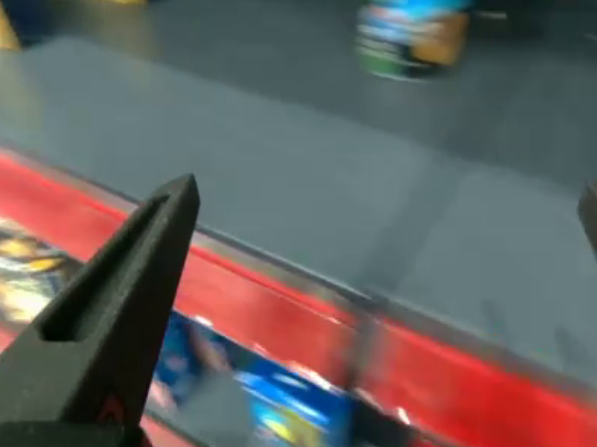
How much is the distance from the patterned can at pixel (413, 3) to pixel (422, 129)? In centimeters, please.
9.3cm.

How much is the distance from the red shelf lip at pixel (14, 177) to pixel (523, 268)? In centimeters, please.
32.1cm.

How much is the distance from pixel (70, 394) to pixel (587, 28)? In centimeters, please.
43.4cm.

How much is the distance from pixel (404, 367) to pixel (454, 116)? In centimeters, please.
16.6cm.

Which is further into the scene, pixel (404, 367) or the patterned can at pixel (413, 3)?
The patterned can at pixel (413, 3).

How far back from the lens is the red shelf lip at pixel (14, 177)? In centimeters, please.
34.8cm.

